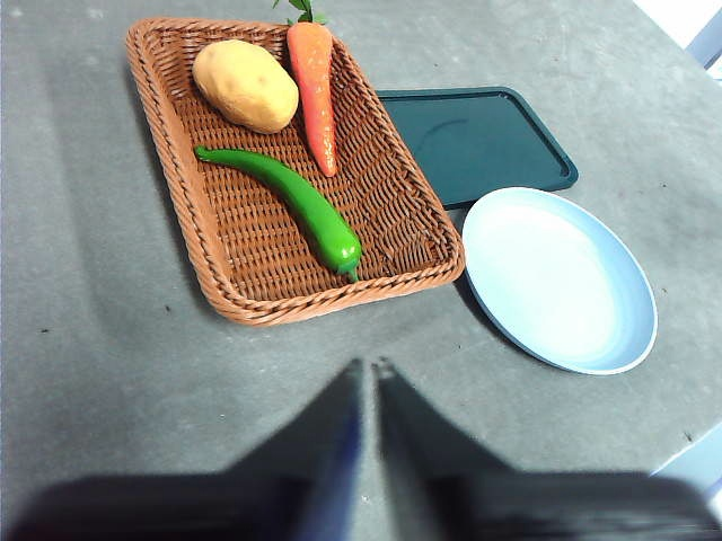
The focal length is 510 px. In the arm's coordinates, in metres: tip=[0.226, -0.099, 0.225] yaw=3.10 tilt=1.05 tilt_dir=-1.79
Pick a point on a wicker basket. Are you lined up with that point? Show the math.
Wicker basket: at (216, 272)
Going straight down, the gripper lands: below the picture
Error right in the picture ~ -0.053 m
Error up in the picture ~ 0.131 m
Picture right, in the arm's axes = (cos(yaw), sin(yaw)) = (cos(3.10), sin(3.10)) = (-0.999, 0.042)
Picture up, in the arm's axes = (-sin(yaw), cos(yaw)) = (-0.042, -0.999)
Move = error right * picture right + error up * picture up = -0.053 * (-0.999, 0.042) + 0.131 * (-0.042, -0.999) = (0.047, -0.133) m
Goal = tip + move = (0.226, -0.099) + (0.047, -0.133) = (0.273, -0.232) m
Distance to move = sqrt(0.047**2 + (-0.133)**2) = 0.141 m
Lined up (within 0.02 m)? 0.141 >= 0.02, so no
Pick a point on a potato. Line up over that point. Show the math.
Potato: at (245, 85)
Going straight down, the gripper lands: below the picture
Error right in the picture ~ -0.062 m
Error up in the picture ~ 0.312 m
Picture right, in the arm's axes = (cos(yaw), sin(yaw)) = (cos(3.10), sin(3.10)) = (-0.999, 0.042)
Picture up, in the arm's axes = (-sin(yaw), cos(yaw)) = (-0.042, -0.999)
Move = error right * picture right + error up * picture up = -0.062 * (-0.999, 0.042) + 0.312 * (-0.042, -0.999) = (0.049, -0.314) m
Goal = tip + move = (0.226, -0.099) + (0.049, -0.314) = (0.275, -0.413) m
Distance to move = sqrt(0.049**2 + (-0.314)**2) = 0.318 m
Lined up before the move (within 0.02 m)? 0.318 >= 0.02, so no
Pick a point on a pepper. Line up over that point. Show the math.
Pepper: at (291, 202)
Going straight down, the gripper lands: below the picture
Error right in the picture ~ -0.012 m
Error up in the picture ~ 0.229 m
Picture right, in the arm's axes = (cos(yaw), sin(yaw)) = (cos(3.10), sin(3.10)) = (-0.999, 0.042)
Picture up, in the arm's axes = (-sin(yaw), cos(yaw)) = (-0.042, -0.999)
Move = error right * picture right + error up * picture up = -0.012 * (-0.999, 0.042) + 0.229 * (-0.042, -0.999) = (0.002, -0.229) m
Goal = tip + move = (0.226, -0.099) + (0.002, -0.229) = (0.228, -0.328) m
Distance to move = sqrt(0.002**2 + (-0.229)**2) = 0.229 m
Lined up before the move (within 0.02 m)? 0.229 >= 0.02, so no
